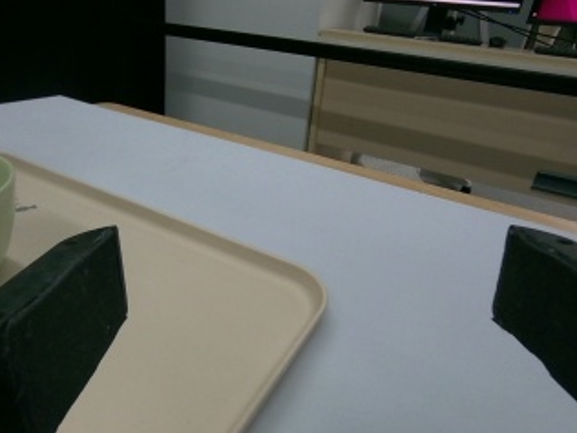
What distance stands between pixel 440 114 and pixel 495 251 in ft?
3.49

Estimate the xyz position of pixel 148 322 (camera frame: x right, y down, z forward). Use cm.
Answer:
(-7.7, 5.8, 21.4)

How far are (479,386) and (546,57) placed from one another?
113.3 cm

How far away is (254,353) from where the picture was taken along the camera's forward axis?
20.4 centimetres

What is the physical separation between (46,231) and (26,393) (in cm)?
26.3

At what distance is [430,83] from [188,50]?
3.060 feet

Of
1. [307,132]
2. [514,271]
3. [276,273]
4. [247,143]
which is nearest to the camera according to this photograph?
[514,271]

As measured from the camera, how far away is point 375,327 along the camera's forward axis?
233mm

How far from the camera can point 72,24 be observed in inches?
33.65

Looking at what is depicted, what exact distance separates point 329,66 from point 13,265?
4.246ft

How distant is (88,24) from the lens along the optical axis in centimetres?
89.0

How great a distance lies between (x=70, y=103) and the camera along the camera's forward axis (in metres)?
0.63

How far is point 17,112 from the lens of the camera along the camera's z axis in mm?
554

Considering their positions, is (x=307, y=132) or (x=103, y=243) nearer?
(x=103, y=243)

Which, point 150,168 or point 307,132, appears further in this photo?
point 307,132

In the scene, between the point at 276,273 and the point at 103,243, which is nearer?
the point at 103,243

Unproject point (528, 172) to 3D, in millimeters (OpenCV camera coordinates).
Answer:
(735, -134, 1236)

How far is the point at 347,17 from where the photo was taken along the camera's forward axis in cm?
145.4

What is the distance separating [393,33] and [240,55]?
22.90 inches

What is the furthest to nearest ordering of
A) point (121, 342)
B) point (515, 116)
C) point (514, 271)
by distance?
point (515, 116), point (121, 342), point (514, 271)

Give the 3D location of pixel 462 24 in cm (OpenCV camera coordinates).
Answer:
(68.6, -75.6, 157.6)

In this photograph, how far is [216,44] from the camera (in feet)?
4.95

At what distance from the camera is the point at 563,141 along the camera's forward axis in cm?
116.1
